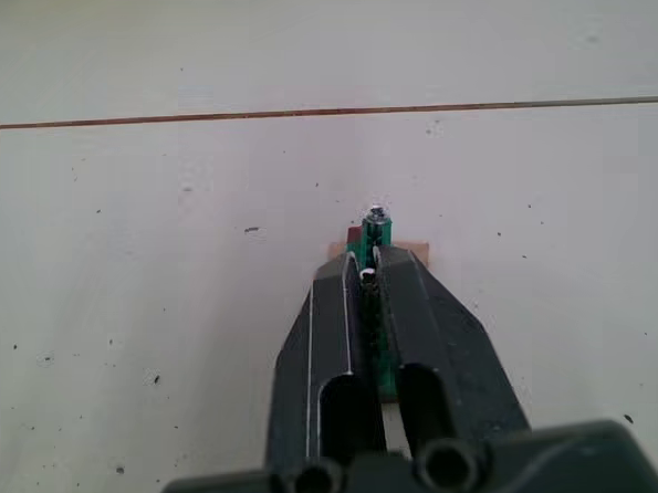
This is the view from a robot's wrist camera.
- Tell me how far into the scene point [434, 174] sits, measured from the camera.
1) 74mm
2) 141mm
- 2)
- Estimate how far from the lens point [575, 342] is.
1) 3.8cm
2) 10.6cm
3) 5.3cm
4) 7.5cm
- 2)
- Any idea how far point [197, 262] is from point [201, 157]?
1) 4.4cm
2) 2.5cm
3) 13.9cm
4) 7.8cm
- 1)
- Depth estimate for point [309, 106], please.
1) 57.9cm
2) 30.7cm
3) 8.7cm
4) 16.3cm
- 4)
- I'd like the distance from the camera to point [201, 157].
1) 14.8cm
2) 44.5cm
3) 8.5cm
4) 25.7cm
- 1)
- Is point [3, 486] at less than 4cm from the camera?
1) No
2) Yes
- 1)
